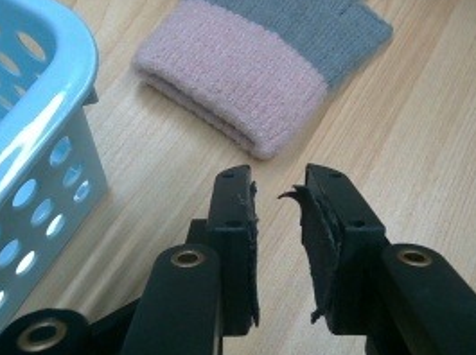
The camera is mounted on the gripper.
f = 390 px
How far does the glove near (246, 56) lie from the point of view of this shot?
The glove near (246, 56) sits about 175 millimetres away.
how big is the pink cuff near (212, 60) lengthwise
80 millimetres, roughly.
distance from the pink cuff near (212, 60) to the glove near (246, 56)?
Close to 16 millimetres.
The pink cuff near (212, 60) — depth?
Maybe 172 millimetres.
